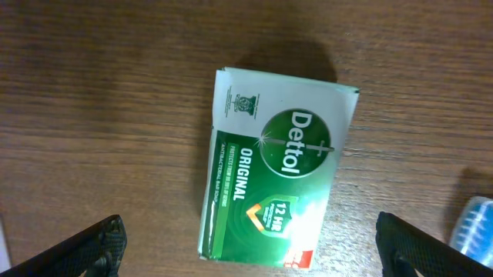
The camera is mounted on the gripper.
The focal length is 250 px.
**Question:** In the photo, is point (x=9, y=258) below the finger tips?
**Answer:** yes

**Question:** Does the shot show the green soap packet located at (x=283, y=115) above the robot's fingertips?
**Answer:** yes

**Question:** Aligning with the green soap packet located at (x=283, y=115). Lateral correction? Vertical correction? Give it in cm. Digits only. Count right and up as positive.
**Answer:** (1.5, 3.9)

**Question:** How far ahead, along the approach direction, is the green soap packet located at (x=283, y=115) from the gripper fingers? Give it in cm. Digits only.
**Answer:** 2.0

